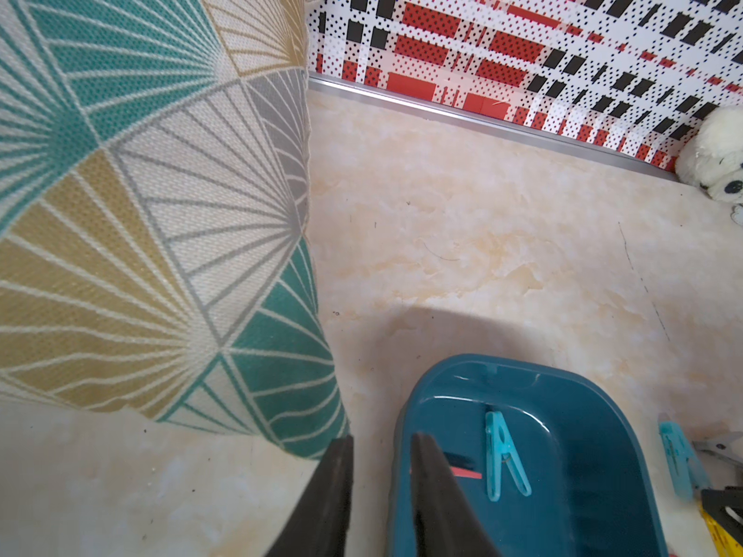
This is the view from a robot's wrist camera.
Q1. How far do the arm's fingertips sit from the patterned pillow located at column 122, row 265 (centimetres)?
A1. Estimated at 10.2 centimetres.

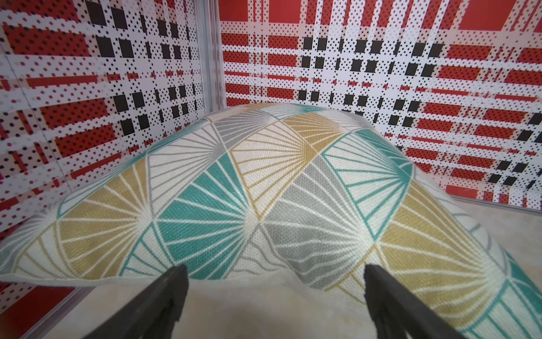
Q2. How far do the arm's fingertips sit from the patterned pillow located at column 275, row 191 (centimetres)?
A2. Estimated at 5.7 centimetres.

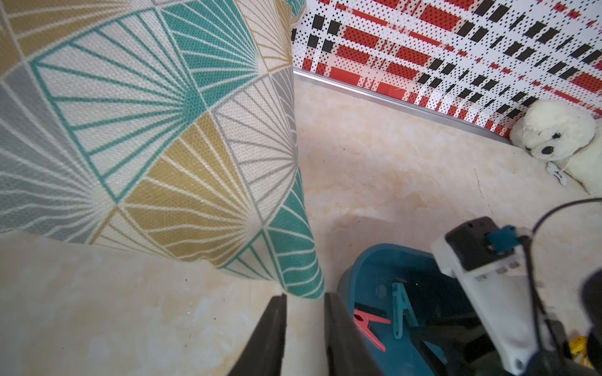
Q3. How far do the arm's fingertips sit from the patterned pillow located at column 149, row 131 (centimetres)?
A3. Estimated at 11.9 centimetres.

